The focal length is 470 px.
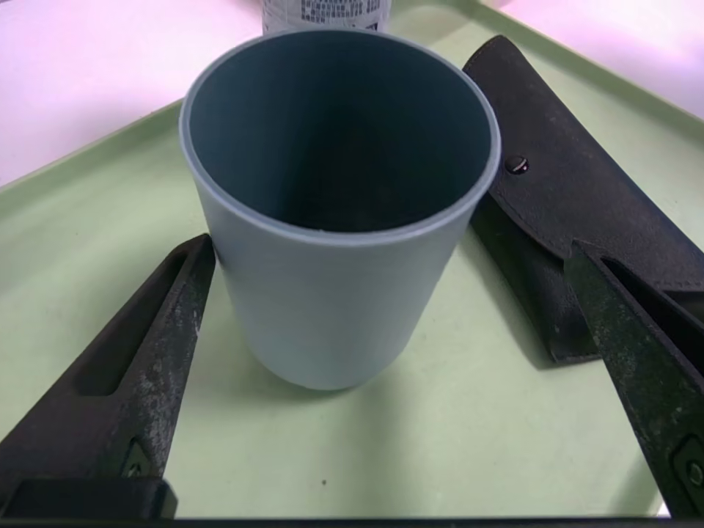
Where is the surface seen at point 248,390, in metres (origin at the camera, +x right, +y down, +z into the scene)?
(-0.039, 0.047, 0.176)

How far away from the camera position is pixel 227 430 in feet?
0.548

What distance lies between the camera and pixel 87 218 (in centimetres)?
21.3

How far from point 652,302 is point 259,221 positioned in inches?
3.20

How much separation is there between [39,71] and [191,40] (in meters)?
0.089

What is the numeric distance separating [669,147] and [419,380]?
220 millimetres

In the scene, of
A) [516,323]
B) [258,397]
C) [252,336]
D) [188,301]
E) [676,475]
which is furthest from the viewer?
[516,323]

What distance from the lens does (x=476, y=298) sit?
0.206 metres

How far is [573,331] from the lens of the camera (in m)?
0.184

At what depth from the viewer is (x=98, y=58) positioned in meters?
0.282

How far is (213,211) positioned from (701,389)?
9.4cm

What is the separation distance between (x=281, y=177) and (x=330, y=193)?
20 mm

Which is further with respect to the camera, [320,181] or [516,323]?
[516,323]

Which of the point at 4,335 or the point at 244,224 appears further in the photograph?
the point at 4,335

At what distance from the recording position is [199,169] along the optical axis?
96 millimetres

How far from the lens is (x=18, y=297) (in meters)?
0.188

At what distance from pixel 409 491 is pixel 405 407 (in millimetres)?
29

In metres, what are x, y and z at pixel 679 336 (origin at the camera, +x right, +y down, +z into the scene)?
(0.062, 0.014, 0.089)

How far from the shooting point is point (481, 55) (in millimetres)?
246

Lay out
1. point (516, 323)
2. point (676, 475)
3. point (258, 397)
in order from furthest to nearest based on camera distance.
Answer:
point (516, 323) > point (258, 397) > point (676, 475)

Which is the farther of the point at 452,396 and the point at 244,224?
the point at 452,396

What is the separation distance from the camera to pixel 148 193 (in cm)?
22.4

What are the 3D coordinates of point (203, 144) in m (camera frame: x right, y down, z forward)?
(-0.035, -0.028, 0.113)
